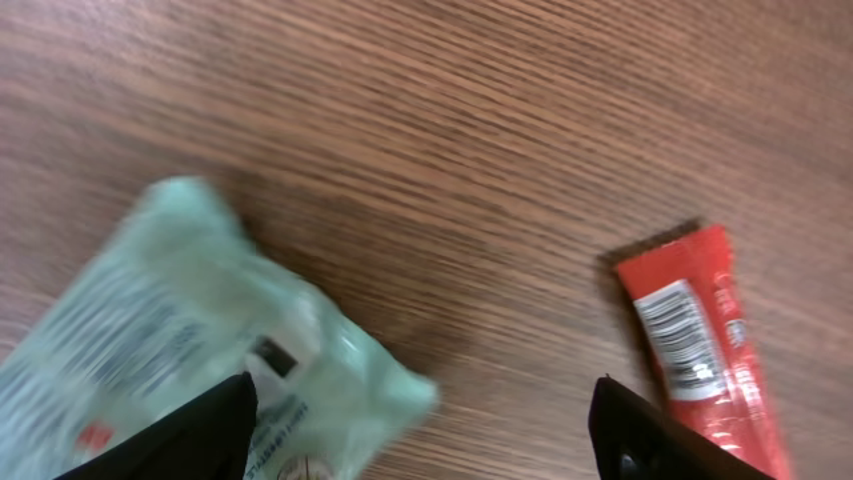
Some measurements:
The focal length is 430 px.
Test item: indicate whether the red packet @ x=676, y=279 is located left or right of the gripper. Reply in plain English.
Relative to the gripper, the red packet @ x=676, y=279 is on the right.
How deep is the red packet @ x=676, y=279 relative to the fingertips, in the gripper's pointing direction? Reply in plain English.
Moving straight along its axis, the tool tip reaches the level of the red packet @ x=676, y=279 after 34 mm.
To aim straight at the red packet @ x=676, y=279, how far up or down in the tool frame should the gripper travel? Reply in plain English.
The tool-frame vertical offset from the gripper line to the red packet @ x=676, y=279 comes out to 11 mm up.
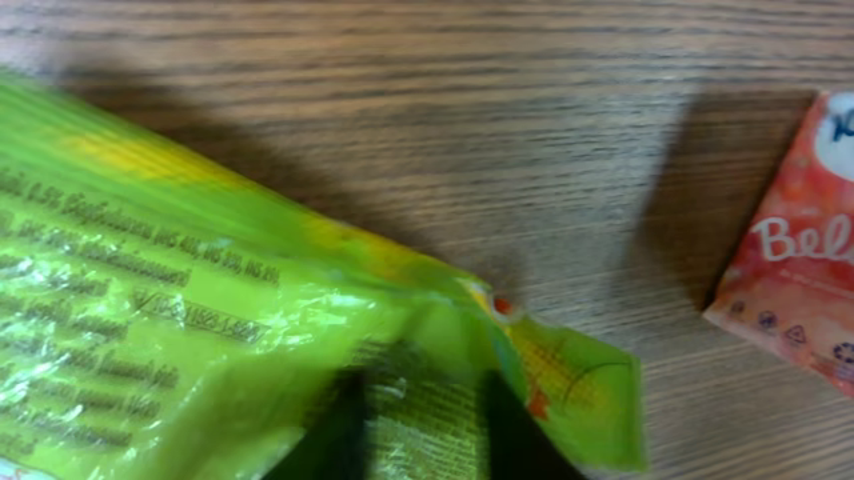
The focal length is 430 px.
Test item: indicate whether the packet @ x=783, y=302 is located left or right of the gripper. Reply in plain English.
Relative to the gripper, the packet @ x=783, y=302 is on the right.
How deep is the packet @ x=783, y=302 relative to the fingertips, in the gripper's pointing direction? Reply in plain English.
Moving straight along its axis, the tool tip reaches the level of the packet @ x=783, y=302 after 25 mm.
To aim straight at the packet @ x=783, y=302, how far up or down in the tool frame should the gripper travel? Reply in plain English.
The tool-frame vertical offset from the gripper line to the packet @ x=783, y=302 comes out to 8 mm up.
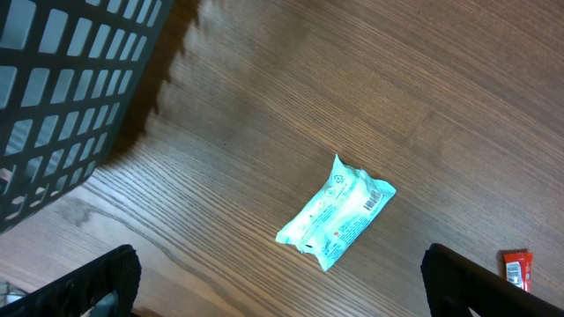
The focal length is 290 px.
Test item: indicate whether the glossy red packet @ x=520, y=259 is located left or right of the gripper. Reply in plain English.
Relative to the gripper, the glossy red packet @ x=520, y=259 is on the right.
How deep is the glossy red packet @ x=520, y=259 relative to the fingertips, in the gripper's pointing direction? Reply in plain English.
Moving straight along its axis, the tool tip reaches the level of the glossy red packet @ x=520, y=259 after 191 mm.
To aim straight at the glossy red packet @ x=520, y=259, how far up or down in the tool frame should the gripper travel? Reply in plain English.
The tool-frame vertical offset from the gripper line to the glossy red packet @ x=520, y=259 comes out to 195 mm down.
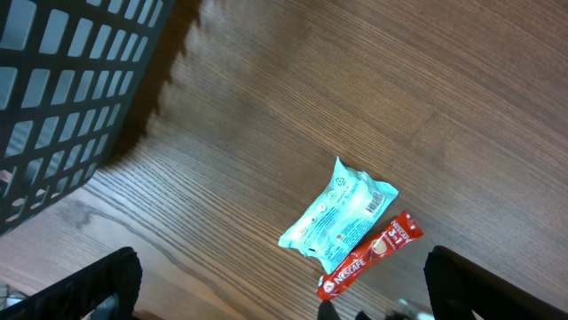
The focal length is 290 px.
Test item: indicate whether the teal packet @ x=343, y=212 is located left or right of the gripper. Reply in plain English.
Relative to the gripper, the teal packet @ x=343, y=212 is on the right.
How deep is the teal packet @ x=343, y=212 relative to the fingertips, in the gripper's pointing direction? Reply in plain English.
Moving straight along its axis, the tool tip reaches the level of the teal packet @ x=343, y=212 after 194 mm.
